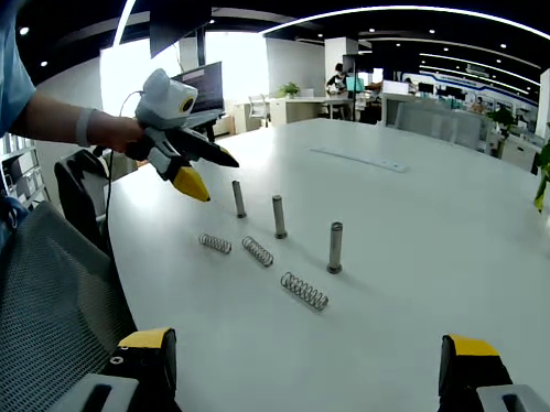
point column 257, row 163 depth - 23.6 inches
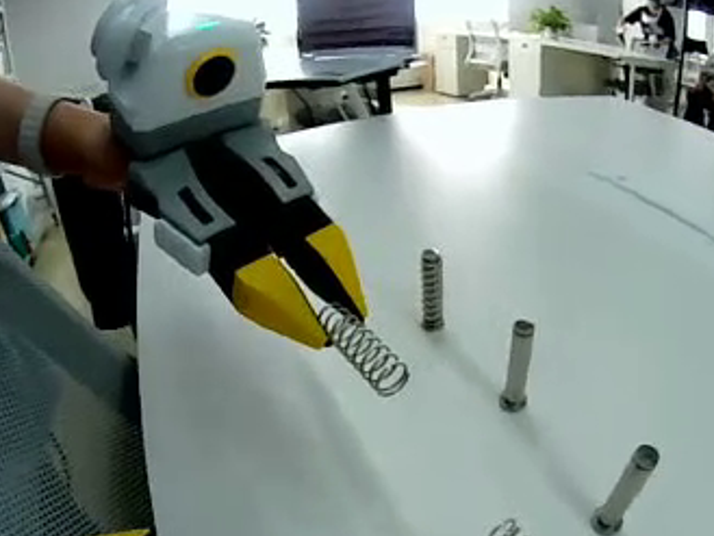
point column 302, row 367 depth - 11.8 inches
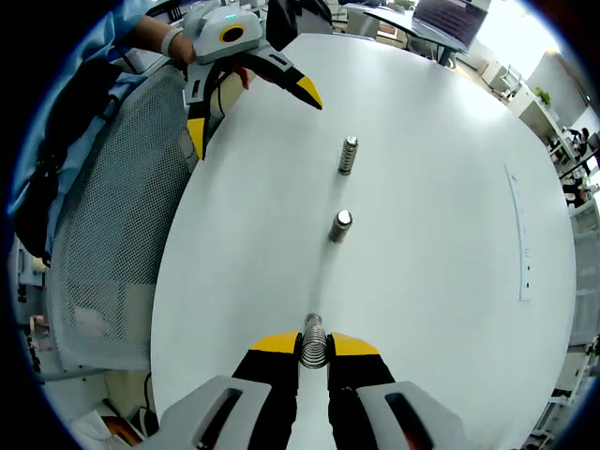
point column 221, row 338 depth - 7.4 inches
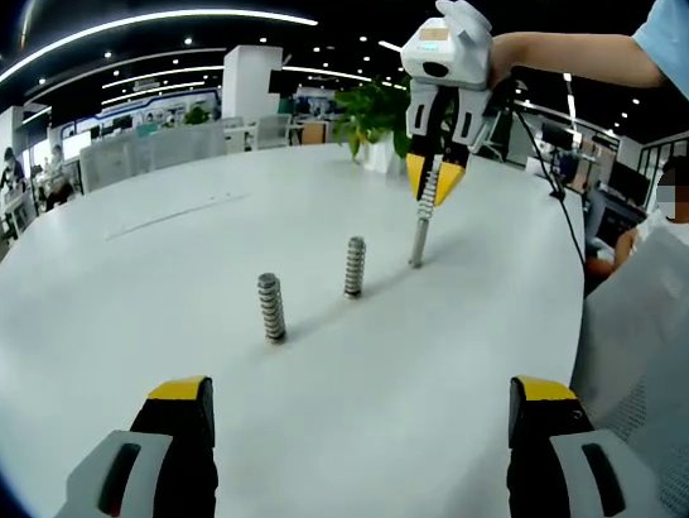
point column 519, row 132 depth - 175.3 inches
